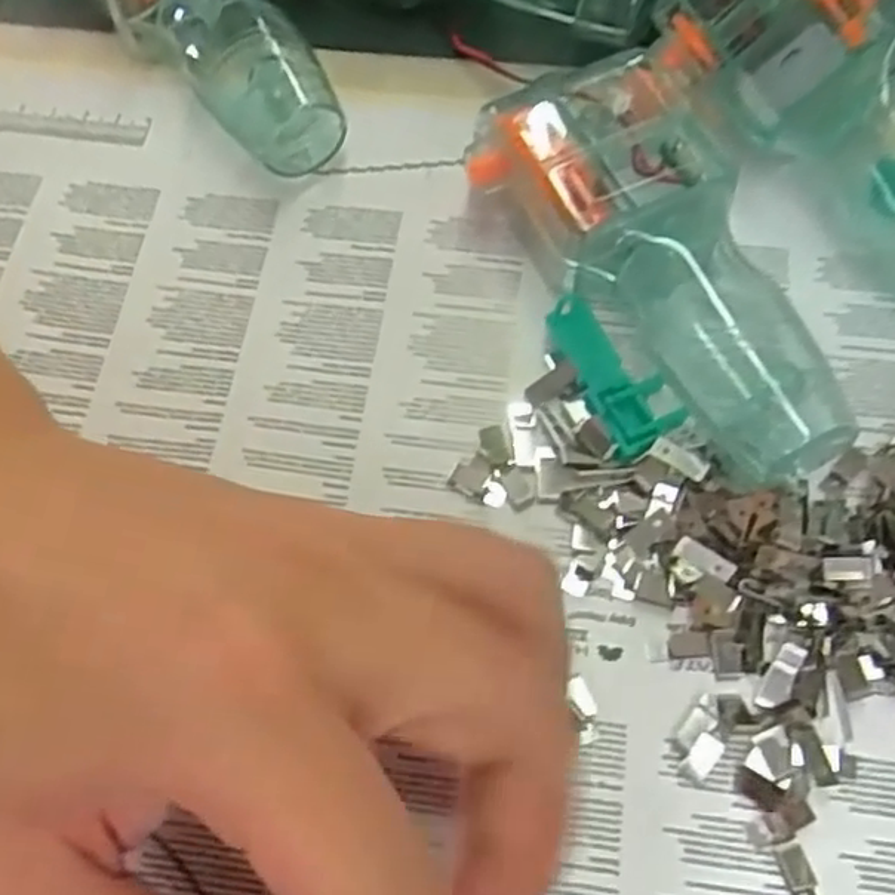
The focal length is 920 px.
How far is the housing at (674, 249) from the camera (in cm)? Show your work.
Endpoints: (554, 73), (775, 484)
Real size ~ 11.5 cm
Size in pixels = sqrt((775 - 554)**2 + (484 - 73)**2) = 467 px
Distance from the camera = focal length * real size / size in pixels = 920 * 11.5 / 467 = 22.7 cm
